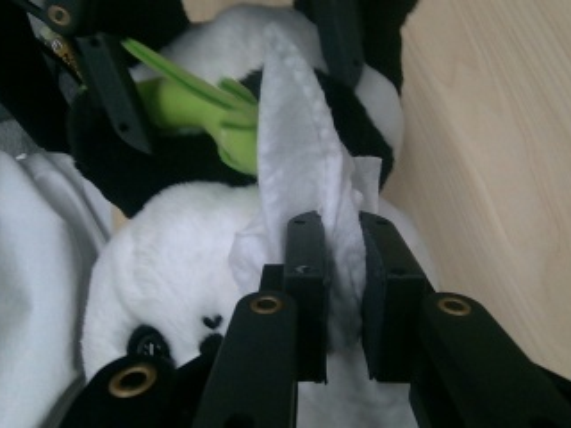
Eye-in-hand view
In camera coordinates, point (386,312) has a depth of 6.9 cm.
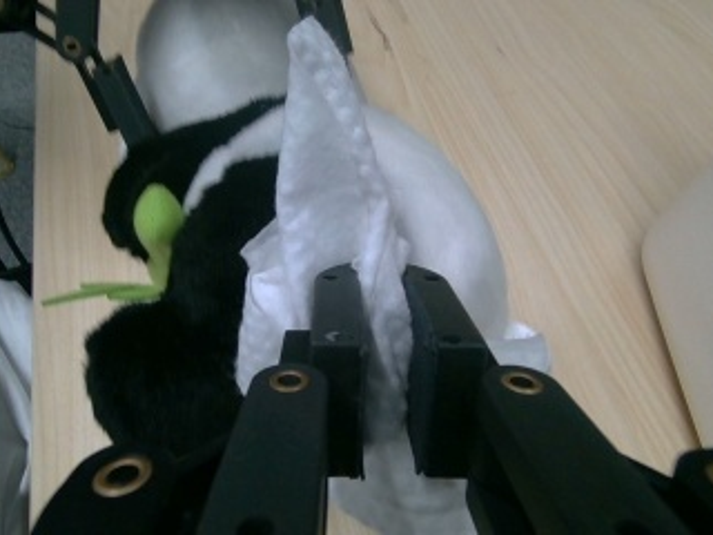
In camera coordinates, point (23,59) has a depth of 131.1 cm.
